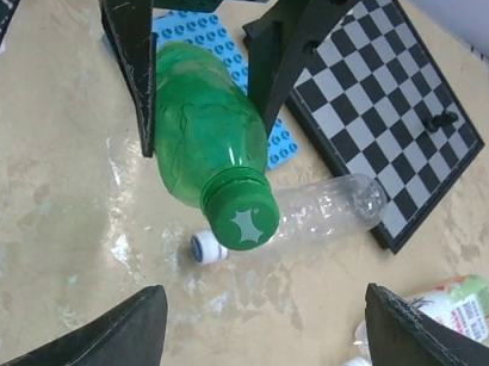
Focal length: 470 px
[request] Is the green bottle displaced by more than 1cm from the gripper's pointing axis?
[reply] yes
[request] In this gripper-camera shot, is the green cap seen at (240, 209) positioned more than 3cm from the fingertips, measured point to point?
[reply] yes
